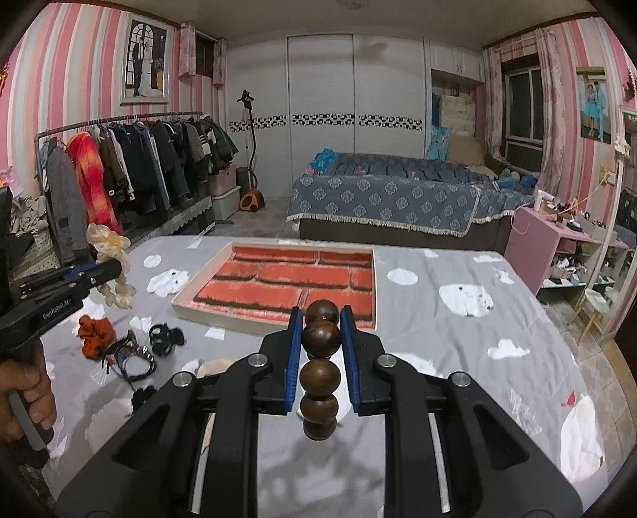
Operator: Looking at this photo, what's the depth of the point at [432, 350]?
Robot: approx. 11.6 inches
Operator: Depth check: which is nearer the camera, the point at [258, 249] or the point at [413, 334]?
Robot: the point at [413, 334]
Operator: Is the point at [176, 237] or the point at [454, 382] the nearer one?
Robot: the point at [454, 382]
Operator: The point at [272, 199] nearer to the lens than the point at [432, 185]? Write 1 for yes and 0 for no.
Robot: 0
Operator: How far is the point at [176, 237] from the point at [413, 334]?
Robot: approx. 27.2 inches
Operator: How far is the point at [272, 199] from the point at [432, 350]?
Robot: approx. 142.6 inches
